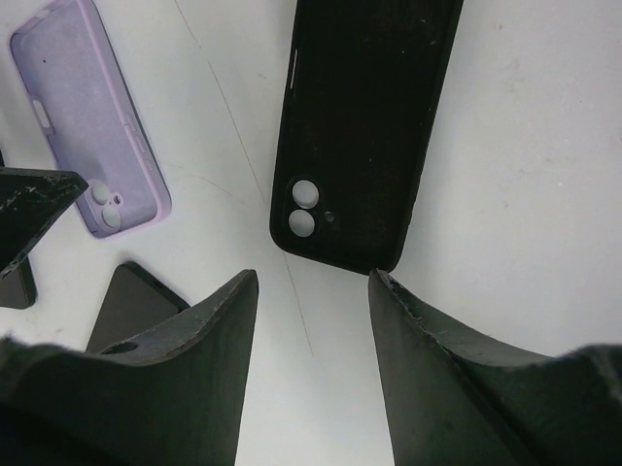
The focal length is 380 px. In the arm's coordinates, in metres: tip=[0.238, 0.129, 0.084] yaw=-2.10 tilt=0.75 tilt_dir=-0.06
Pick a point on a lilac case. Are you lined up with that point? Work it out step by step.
Lilac case: at (61, 50)
Where the gripper would land if lowered straight down: (354, 231)
Gap right in the image ~ -0.210 m
Gap up in the image ~ 0.108 m
Image right, in the arm's axes = (cos(yaw), sin(yaw)) = (cos(-2.10), sin(-2.10)) = (-0.505, -0.863)
Image up, in the arm's axes = (-sin(yaw), cos(yaw)) = (0.863, -0.505)
Move = gap right * image right + gap up * image up = -0.210 * (-0.505, -0.863) + 0.108 * (0.863, -0.505) = (0.199, 0.127) m
Target = tip + move = (0.238, 0.129) + (0.199, 0.127) = (0.437, 0.256) m
Length of the move = sqrt(0.199**2 + 0.127**2) = 0.236 m
Lined up (within 0.02 m)? 0.236 >= 0.02, so no
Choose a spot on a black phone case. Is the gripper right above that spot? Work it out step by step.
Black phone case: at (367, 60)
Where the gripper would land if lowered straight down: (354, 231)
Gap right in the image ~ 0.005 m
Gap up in the image ~ 0.086 m
Image right, in the arm's axes = (cos(yaw), sin(yaw)) = (cos(-2.10), sin(-2.10)) = (-0.505, -0.863)
Image up, in the arm's axes = (-sin(yaw), cos(yaw)) = (0.863, -0.505)
Move = gap right * image right + gap up * image up = 0.005 * (-0.505, -0.863) + 0.086 * (0.863, -0.505) = (0.072, -0.048) m
Target = tip + move = (0.238, 0.129) + (0.072, -0.048) = (0.310, 0.081) m
Length of the move = sqrt(0.072**2 + (-0.048)**2) = 0.087 m
Lined up (within 0.02 m)? 0.087 >= 0.02, so no
